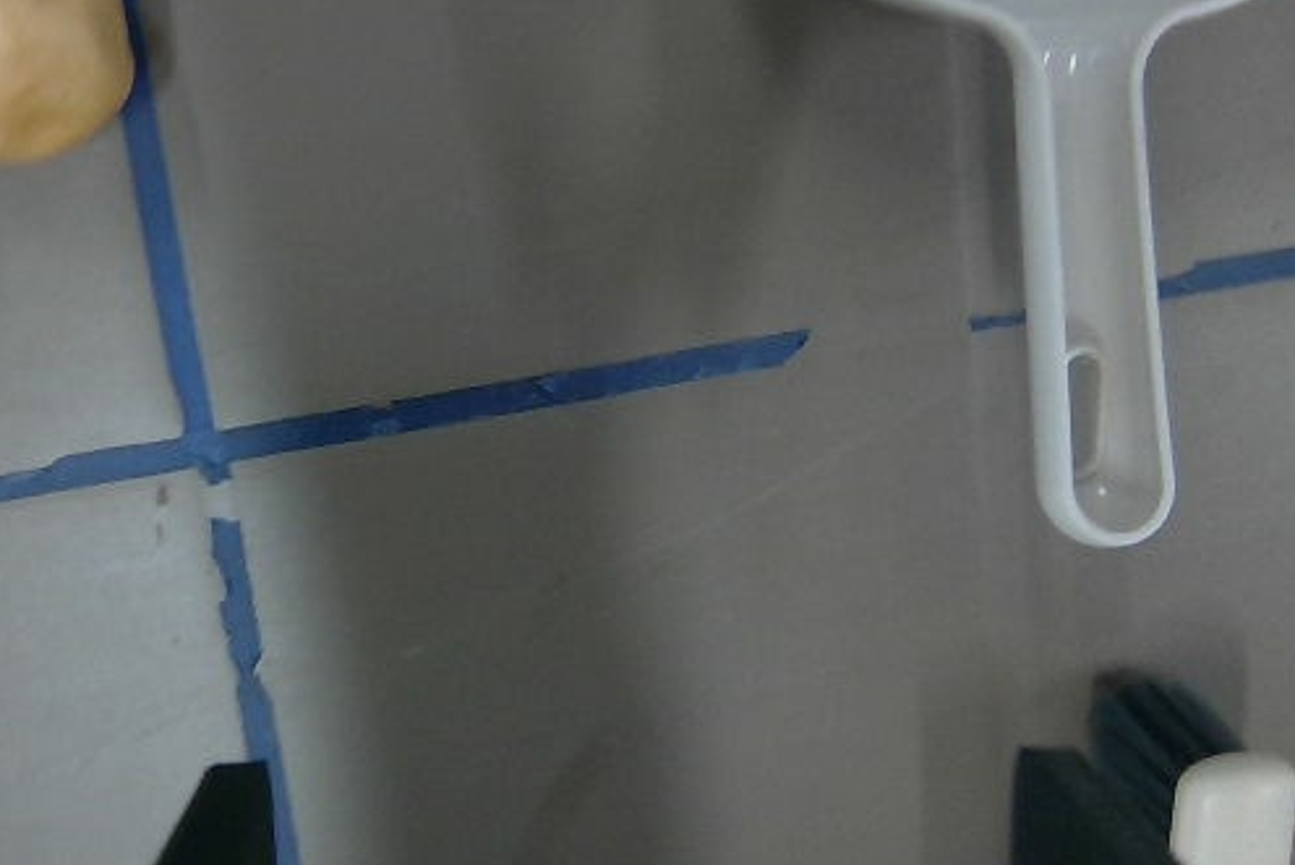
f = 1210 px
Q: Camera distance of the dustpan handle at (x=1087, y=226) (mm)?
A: The depth of the dustpan handle at (x=1087, y=226) is 306 mm.
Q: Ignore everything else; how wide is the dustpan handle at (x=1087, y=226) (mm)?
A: To fit around the dustpan handle at (x=1087, y=226), the fingers should spread 32 mm.
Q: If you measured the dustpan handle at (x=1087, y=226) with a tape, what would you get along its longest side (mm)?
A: The length of the dustpan handle at (x=1087, y=226) is about 131 mm.
